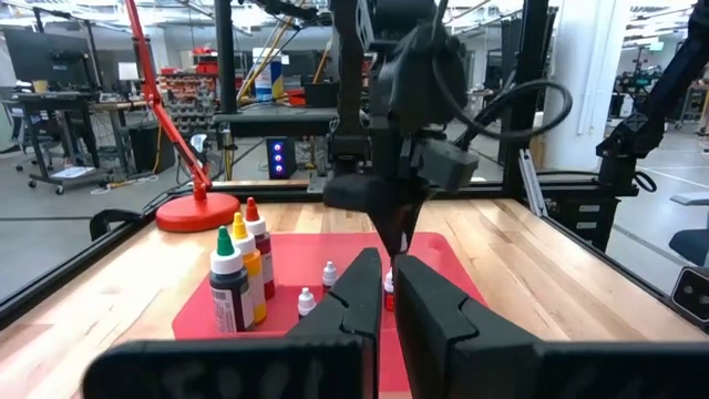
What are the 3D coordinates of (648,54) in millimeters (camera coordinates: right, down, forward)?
(2539, -1288, 3095)

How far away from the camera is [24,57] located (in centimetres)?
233.3

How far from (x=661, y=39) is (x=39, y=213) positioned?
4973mm

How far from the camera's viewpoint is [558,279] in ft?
1.316

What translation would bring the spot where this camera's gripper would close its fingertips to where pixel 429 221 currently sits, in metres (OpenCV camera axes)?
(0.101, 0.010, 0.447)

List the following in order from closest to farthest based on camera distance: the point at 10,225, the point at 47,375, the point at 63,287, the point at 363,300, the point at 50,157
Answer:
the point at 363,300 < the point at 47,375 < the point at 63,287 < the point at 10,225 < the point at 50,157

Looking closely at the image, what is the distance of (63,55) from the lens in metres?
2.490

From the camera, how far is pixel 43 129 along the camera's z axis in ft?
9.403

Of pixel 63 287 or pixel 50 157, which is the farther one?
pixel 50 157

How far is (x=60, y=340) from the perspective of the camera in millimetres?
313

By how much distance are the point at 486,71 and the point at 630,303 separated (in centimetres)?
338.9

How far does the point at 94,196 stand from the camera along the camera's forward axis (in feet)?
8.543

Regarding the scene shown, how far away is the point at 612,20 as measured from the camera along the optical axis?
8.438 feet

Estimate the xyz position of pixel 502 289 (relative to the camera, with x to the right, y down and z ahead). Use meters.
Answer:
(0.155, 0.093, 0.382)

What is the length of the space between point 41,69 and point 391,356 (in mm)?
3205

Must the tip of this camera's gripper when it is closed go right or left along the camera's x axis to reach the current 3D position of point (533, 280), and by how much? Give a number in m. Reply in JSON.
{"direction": "right", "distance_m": 0.186}

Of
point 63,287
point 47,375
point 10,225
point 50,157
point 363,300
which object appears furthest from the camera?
point 50,157

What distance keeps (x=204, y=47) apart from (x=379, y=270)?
13.032 feet

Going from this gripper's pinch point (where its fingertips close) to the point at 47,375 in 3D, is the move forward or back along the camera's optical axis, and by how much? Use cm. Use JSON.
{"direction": "forward", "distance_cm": 16.8}

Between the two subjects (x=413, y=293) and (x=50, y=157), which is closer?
(x=413, y=293)

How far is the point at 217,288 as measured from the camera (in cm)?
30.1

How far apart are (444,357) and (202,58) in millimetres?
3780

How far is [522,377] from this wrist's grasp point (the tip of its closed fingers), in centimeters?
6.9

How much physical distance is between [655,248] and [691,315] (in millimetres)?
1989

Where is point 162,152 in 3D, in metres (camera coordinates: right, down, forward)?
(-1.762, -0.452, 3.215)

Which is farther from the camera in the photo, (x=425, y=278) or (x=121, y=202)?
(x=121, y=202)

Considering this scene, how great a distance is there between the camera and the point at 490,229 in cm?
52.1
